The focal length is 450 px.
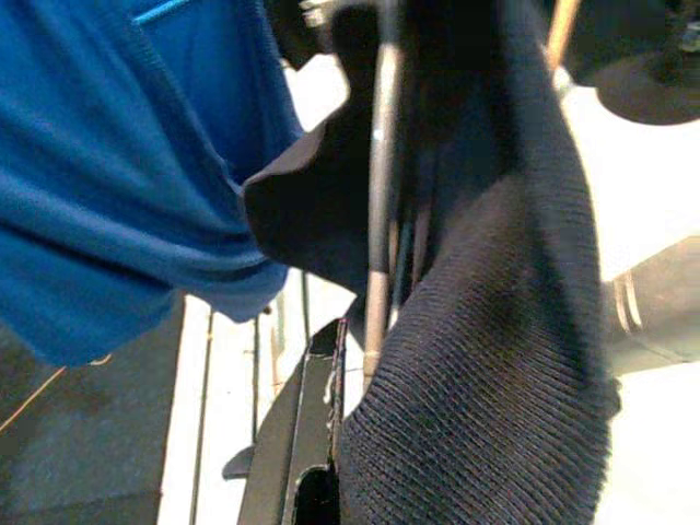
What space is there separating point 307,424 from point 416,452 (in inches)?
0.85

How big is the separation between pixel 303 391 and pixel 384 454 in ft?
0.09

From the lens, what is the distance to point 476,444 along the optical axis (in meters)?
0.06

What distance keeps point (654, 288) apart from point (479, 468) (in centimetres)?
35.3

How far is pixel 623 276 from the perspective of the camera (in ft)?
1.25

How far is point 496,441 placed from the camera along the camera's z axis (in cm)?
6.3

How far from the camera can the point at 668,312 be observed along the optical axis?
0.33 metres

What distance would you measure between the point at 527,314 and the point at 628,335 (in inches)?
14.39

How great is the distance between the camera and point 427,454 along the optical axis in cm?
6.2

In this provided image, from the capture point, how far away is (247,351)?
3.164ft

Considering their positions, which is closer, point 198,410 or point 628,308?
point 628,308

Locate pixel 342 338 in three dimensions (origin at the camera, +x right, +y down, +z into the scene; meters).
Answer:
(-0.002, 0.017, 0.097)

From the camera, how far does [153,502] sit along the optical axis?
86.2 cm

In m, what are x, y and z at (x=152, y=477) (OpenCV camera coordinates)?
(-0.405, 0.435, 0.888)

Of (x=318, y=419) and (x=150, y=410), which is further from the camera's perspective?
(x=150, y=410)

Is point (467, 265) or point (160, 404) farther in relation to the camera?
point (160, 404)

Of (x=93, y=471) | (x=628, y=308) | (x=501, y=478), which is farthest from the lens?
(x=93, y=471)

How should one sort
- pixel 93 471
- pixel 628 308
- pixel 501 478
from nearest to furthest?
pixel 501 478, pixel 628 308, pixel 93 471

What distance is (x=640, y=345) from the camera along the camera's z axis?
1.186ft

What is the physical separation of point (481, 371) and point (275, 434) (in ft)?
0.12

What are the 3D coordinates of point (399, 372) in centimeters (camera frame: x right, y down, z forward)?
(0.7, 1.7, 6.7)

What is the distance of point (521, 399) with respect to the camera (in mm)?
65
